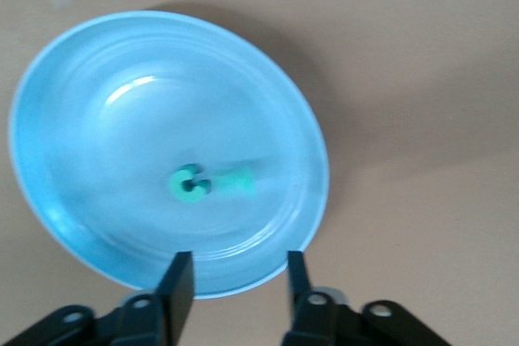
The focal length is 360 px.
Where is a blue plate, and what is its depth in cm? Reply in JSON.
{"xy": [75, 94], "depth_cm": 21.9}
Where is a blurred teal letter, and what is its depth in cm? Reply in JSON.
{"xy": [239, 183], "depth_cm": 23.8}
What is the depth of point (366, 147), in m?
0.23
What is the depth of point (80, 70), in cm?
21.1
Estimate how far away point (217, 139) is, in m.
0.23
